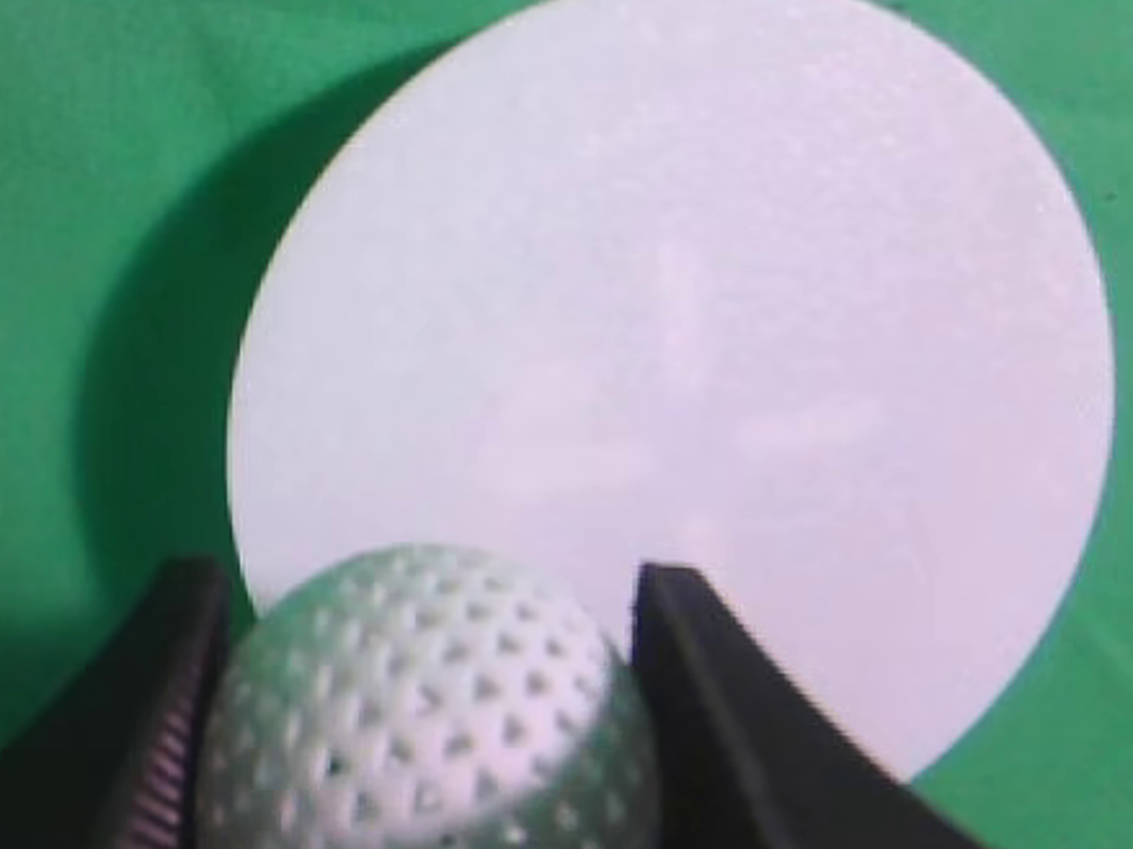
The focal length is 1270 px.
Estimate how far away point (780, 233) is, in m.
0.17
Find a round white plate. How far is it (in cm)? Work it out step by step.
Position in the image: (700, 272)
Opposite edges: (292, 230), (1107, 447)
Size in pixels = √((1107 − 292)² + (447 − 230)²) = 843 px
True size ≈ 11.5 cm
Depth = focal length × true size ÷ size in pixels = 1270 × 11.5 ÷ 843 = 17.3 cm
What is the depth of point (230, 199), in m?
0.17
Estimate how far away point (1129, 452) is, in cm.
17.8
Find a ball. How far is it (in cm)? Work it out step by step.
Position in the image: (429, 796)
Opposite edges: (202, 770), (656, 770)
Size in pixels = 656 − 202 = 454 px
True size ≈ 3.5 cm
Depth = focal length × true size ÷ size in pixels = 1270 × 3.5 ÷ 454 = 9.8 cm
